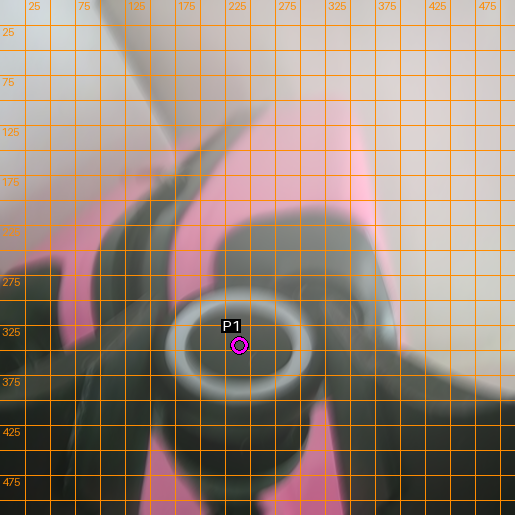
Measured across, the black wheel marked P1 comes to 0.046 m.
